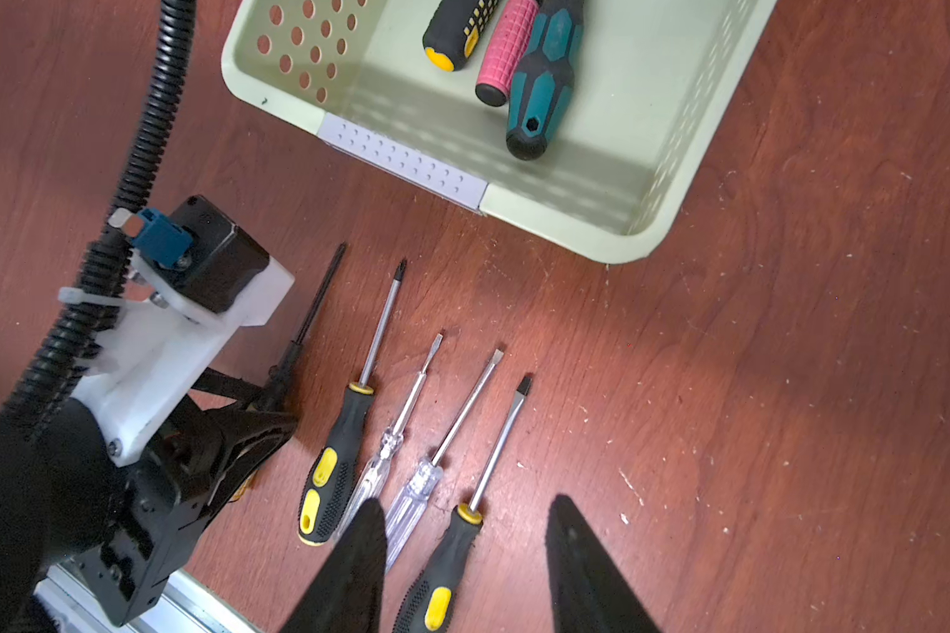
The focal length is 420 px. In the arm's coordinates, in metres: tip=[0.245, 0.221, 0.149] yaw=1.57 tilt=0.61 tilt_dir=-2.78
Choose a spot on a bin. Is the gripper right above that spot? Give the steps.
Bin: at (313, 12)
Where the gripper would land: (529, 406)
Error right in the picture ~ -0.111 m
Error up in the picture ~ 0.202 m
Picture right, in the arm's axes = (cos(yaw), sin(yaw)) = (cos(1.57), sin(1.57)) = (0.001, 1.000)
Picture up, in the arm's axes = (-sin(yaw), cos(yaw)) = (-1.000, 0.001)
Move = error right * picture right + error up * picture up = -0.111 * (0.001, 1.000) + 0.202 * (-1.000, 0.001) = (-0.202, -0.111) m
Goal = tip + move = (0.245, 0.221) + (-0.202, -0.111) = (0.043, 0.110) m
Length of the move = sqrt((-0.202)**2 + (-0.111)**2) = 0.230 m
Lined up (within 0.02 m)? 0.230 >= 0.02, so no
